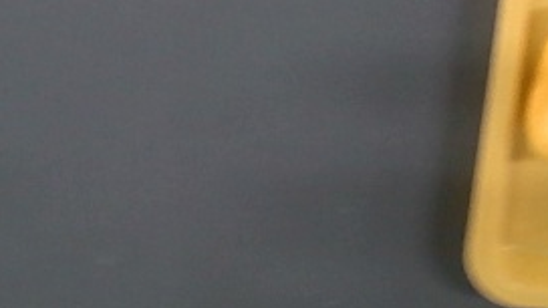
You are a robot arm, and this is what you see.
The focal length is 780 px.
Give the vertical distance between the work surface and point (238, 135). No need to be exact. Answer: 0mm.
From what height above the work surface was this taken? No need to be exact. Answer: 457mm.
